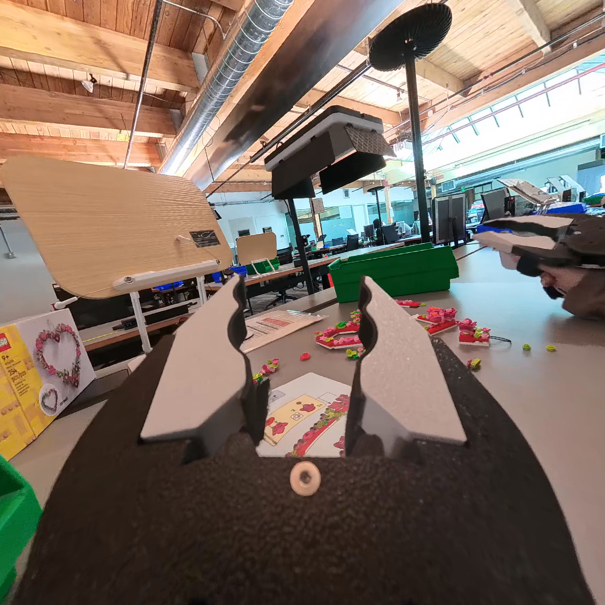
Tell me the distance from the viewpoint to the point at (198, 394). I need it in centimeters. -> It's roughly 7.0 centimeters from the lens.
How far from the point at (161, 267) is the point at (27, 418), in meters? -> That's roughly 0.277 meters.
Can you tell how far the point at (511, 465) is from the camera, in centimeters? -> 5.6 centimeters or so.
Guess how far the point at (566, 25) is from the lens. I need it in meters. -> It's about 3.943 meters away.
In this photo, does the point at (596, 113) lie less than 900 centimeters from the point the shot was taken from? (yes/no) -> yes
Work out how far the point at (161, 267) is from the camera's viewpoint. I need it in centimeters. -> Maybe 47.9 centimeters.
